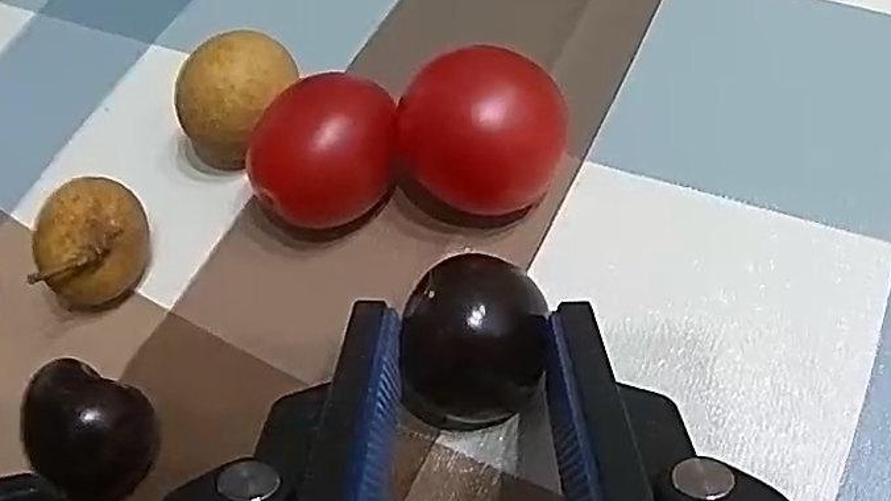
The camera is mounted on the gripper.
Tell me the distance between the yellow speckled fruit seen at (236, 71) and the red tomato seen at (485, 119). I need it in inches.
I get 2.3in.
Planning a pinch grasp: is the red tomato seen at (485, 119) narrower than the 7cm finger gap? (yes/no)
yes
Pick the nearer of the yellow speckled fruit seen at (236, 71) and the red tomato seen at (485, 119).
I'd say the red tomato.
